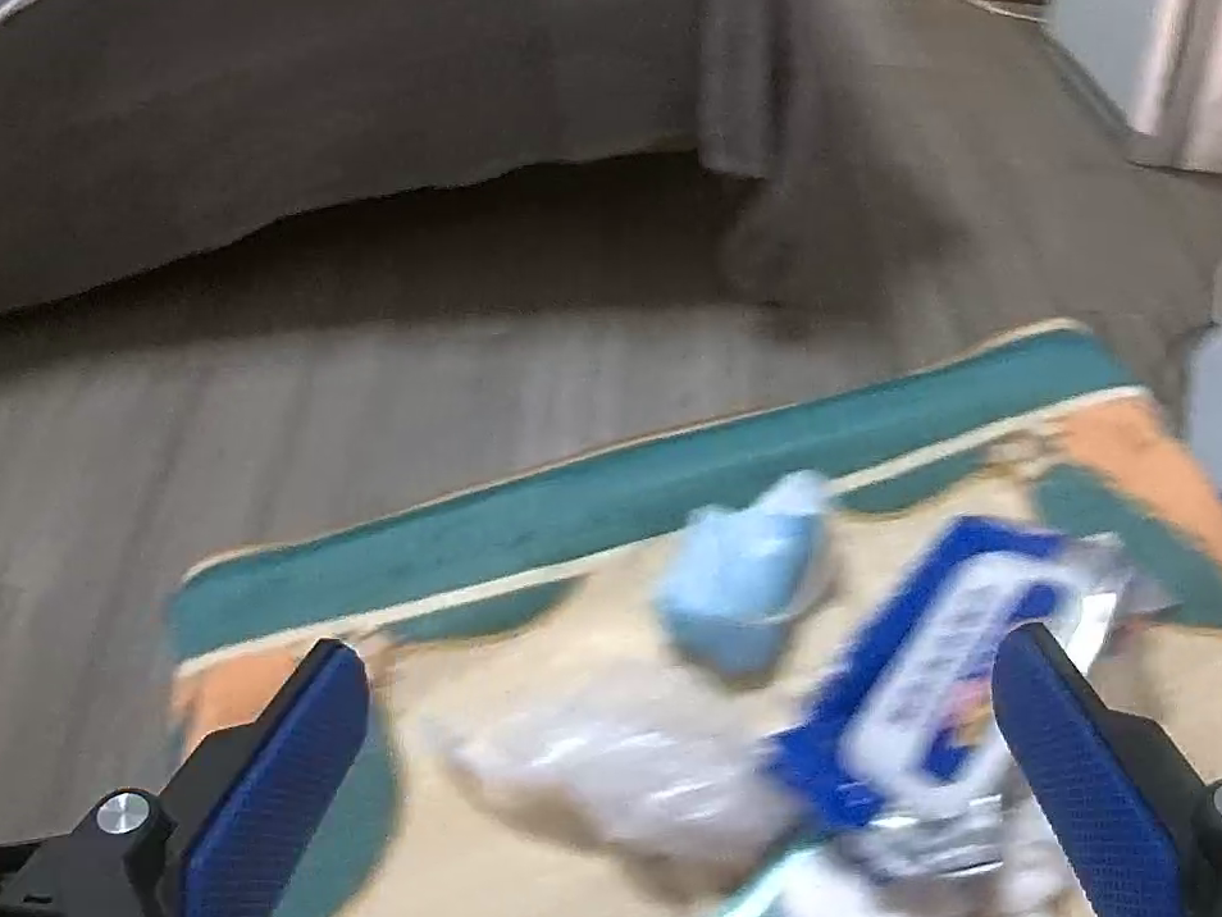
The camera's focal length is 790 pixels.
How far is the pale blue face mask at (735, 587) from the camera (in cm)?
32.6
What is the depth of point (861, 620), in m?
0.320
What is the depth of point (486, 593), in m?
0.333
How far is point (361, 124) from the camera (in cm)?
69.9
